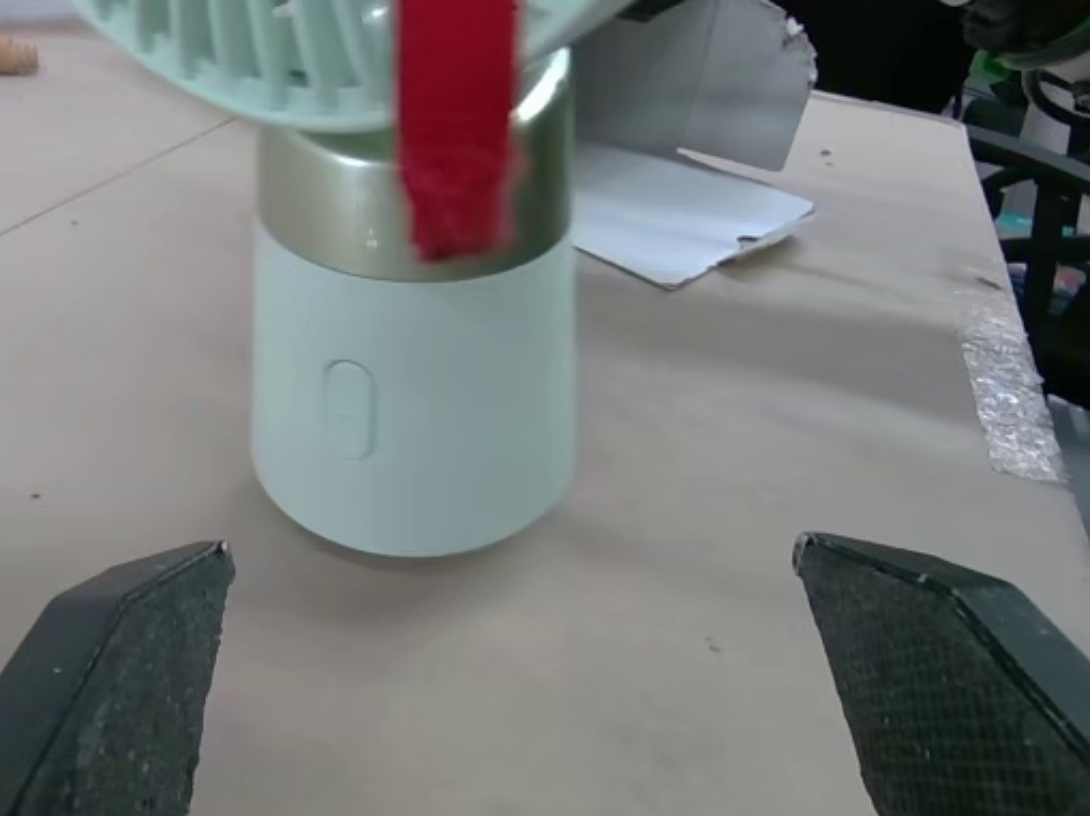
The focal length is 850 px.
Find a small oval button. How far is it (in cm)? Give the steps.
Location: (350, 386)
Edges: (350, 363), (350, 459)
Size in the image = 459 - 363 = 96 px
Real size ≈ 2.1 cm
Depth = focal length · real size / size in the image = 850 · 2.1 / 96 = 18.6 cm
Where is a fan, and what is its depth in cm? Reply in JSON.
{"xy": [412, 375], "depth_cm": 17.2}
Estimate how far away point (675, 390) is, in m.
0.286
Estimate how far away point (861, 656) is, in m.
0.089
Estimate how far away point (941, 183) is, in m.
0.495
